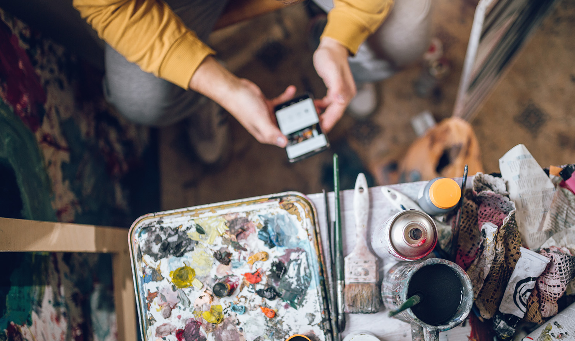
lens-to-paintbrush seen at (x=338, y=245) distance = 50 cm
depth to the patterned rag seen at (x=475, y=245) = 49 cm
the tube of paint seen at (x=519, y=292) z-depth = 48 cm
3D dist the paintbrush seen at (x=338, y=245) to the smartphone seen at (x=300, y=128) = 27 cm
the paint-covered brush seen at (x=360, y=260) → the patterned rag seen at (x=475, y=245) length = 16 cm
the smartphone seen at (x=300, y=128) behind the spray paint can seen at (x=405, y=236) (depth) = 24 cm
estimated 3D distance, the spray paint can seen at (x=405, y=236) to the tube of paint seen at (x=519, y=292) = 19 cm
